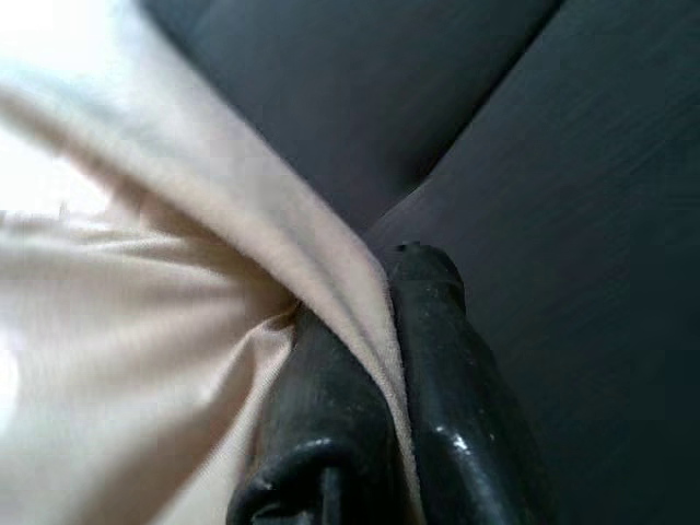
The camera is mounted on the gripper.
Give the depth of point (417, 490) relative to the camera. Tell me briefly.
Point (417, 490) lies at roughly 5.5 centimeters from the camera.

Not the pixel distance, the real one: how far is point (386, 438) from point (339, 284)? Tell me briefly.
A string stretched from point (386, 438) to point (339, 284) would measure 2.5 centimeters.

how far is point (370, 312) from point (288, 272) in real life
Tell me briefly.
The distance from point (288, 272) to point (370, 312) is 1.6 centimeters.

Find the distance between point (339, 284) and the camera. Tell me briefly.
Measured from the camera, point (339, 284) is 7.1 centimeters away.

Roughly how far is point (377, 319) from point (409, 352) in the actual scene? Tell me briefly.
Straight-line distance, point (377, 319) to point (409, 352): 0.7 centimeters.

